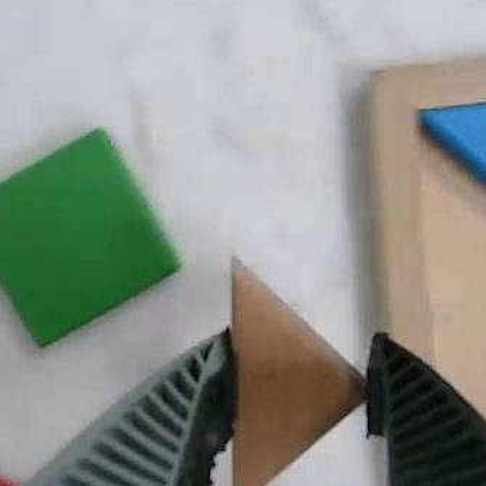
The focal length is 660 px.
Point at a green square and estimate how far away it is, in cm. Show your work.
Location: (69, 234)
Opposite edges: (29, 167), (110, 308)
Apparent size = sqrt((110 - 29)**2 + (308 - 167)**2) = 163 px
Real size ~ 3.5 cm
Depth = focal length * real size / apparent size = 660 * 3.5 / 163 = 14.2 cm
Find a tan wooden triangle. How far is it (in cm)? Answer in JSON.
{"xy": [275, 396], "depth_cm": 11.2}
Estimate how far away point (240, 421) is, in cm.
11.2
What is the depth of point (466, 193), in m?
0.156
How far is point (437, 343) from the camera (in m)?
0.159
